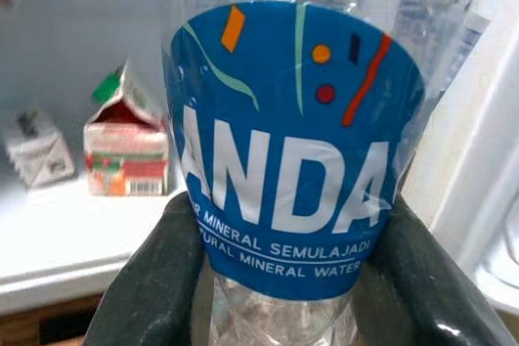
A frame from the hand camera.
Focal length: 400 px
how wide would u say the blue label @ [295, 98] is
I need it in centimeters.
approximately 4.0 cm
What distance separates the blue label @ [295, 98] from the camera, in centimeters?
approximately 5.7 cm
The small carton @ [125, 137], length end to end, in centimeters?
approximately 11.5 cm
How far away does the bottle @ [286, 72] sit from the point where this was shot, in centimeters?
approximately 5.6 cm
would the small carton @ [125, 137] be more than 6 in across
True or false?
false
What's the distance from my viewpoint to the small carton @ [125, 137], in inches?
approximately 13.0 in
